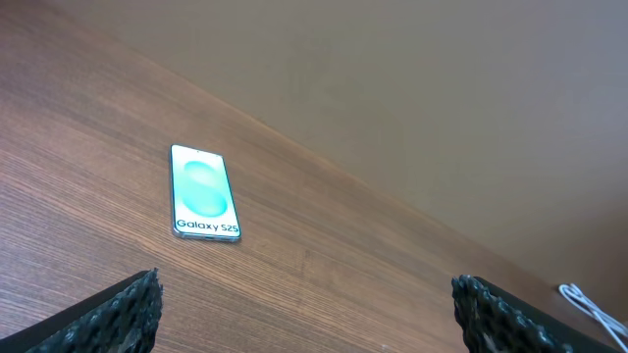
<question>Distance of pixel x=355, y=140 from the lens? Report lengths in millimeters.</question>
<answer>about 621 millimeters</answer>
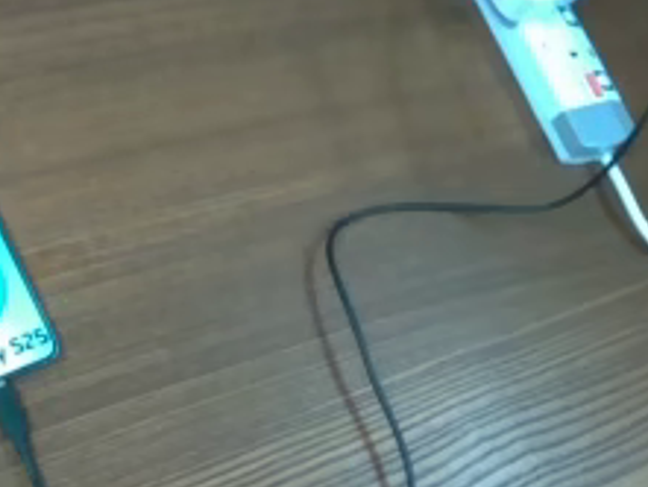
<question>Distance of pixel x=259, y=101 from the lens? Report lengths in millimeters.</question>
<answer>about 589 millimeters</answer>
